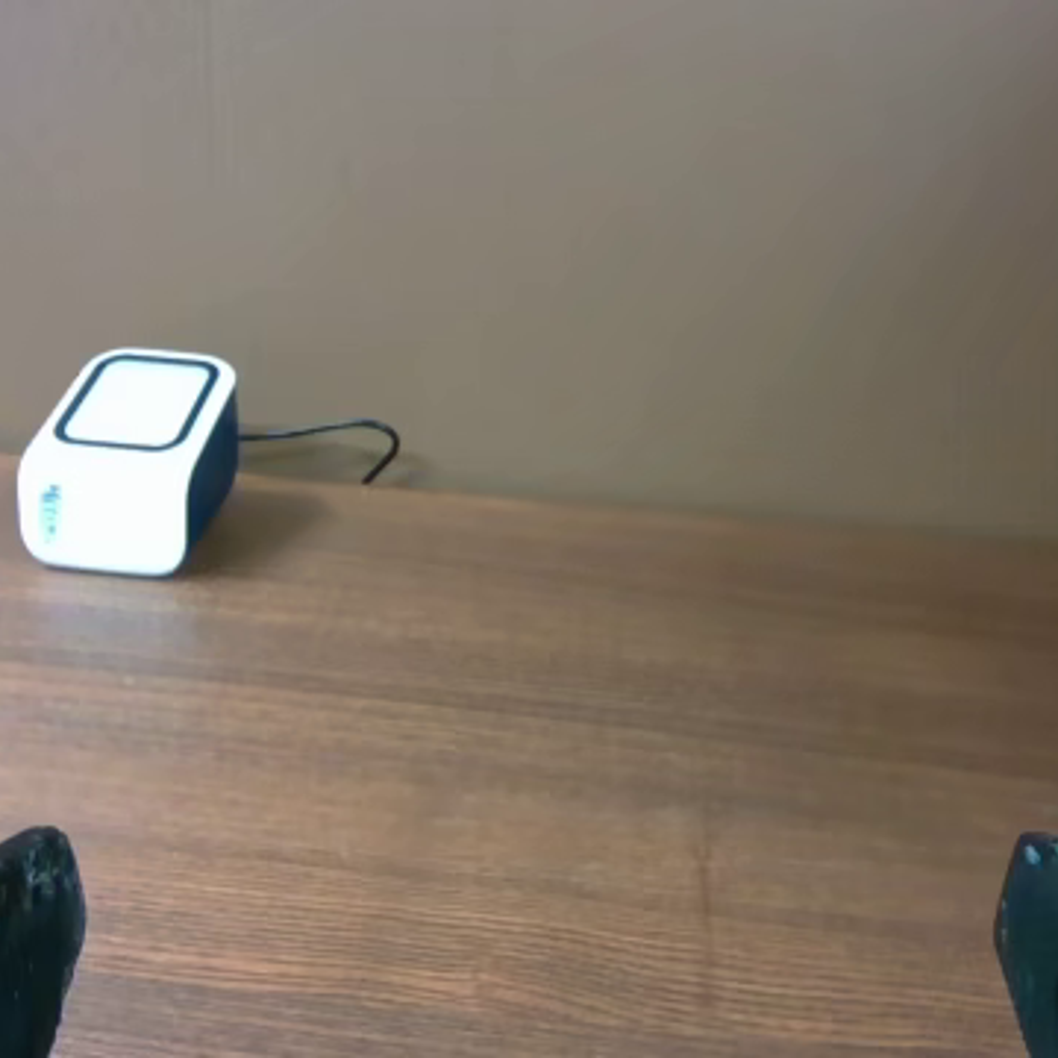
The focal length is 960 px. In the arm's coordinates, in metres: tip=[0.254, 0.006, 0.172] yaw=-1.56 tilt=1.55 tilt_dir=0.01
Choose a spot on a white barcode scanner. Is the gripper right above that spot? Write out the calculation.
White barcode scanner: at (127, 465)
Going straight down, the gripper lands: below the image
Error right in the image ≈ -0.205 m
Error up in the image ≈ 0.379 m
Image right, in the arm's axes = (cos(yaw), sin(yaw)) = (cos(-1.56), sin(-1.56)) = (0.011, -1.000)
Image up, in the arm's axes = (-sin(yaw), cos(yaw)) = (1.000, 0.011)
Move = error right · image right + error up · image up = -0.205 · (0.011, -1.000) + 0.379 · (1.000, 0.011) = (0.377, 0.209) m
New position = tip + move = (0.254, 0.006) + (0.377, 0.209) = (0.631, 0.215) m
Length of the move = √(0.377² + 0.209²) = 0.431 m
Lined up (within 0.02 m)? 0.431 ≥ 0.02, so no
